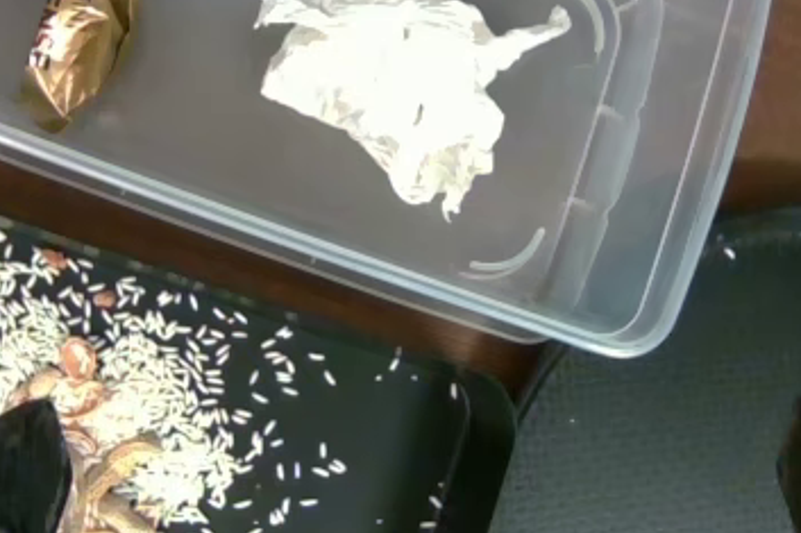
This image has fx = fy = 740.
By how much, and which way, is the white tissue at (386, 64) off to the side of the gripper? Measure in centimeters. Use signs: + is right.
-1.7
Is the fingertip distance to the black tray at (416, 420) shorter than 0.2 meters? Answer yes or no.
no
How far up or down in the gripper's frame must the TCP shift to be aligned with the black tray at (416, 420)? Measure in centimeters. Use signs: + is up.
-16.9
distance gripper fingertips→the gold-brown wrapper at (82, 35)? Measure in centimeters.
25.3
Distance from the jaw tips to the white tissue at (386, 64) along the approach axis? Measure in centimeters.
21.6
